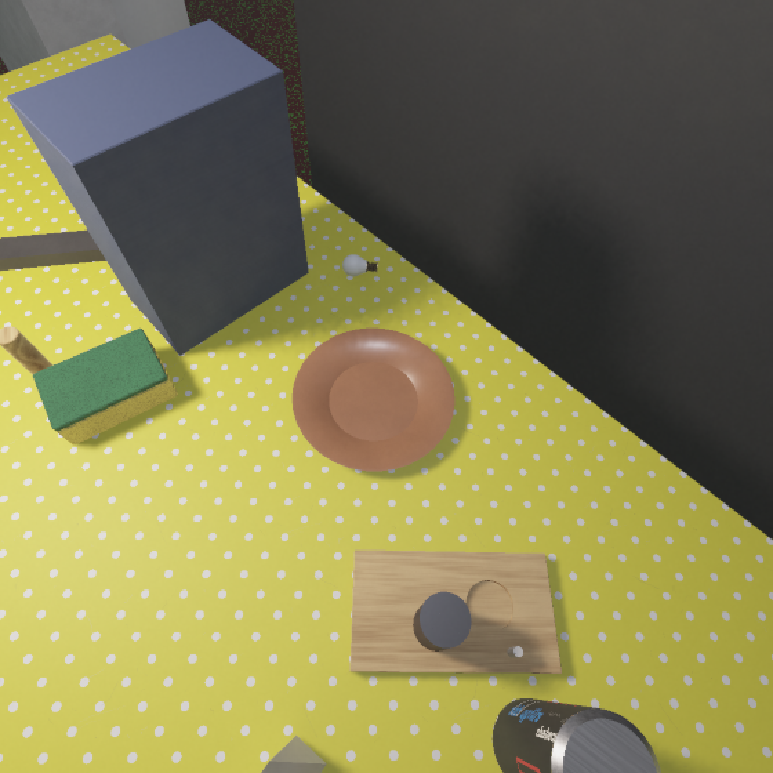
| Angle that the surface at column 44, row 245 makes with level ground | 0° |
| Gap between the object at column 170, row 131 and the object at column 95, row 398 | 1.4 cm |
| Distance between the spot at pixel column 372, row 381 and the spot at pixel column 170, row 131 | 25.7 cm |
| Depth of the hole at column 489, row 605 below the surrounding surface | 0.4 cm |
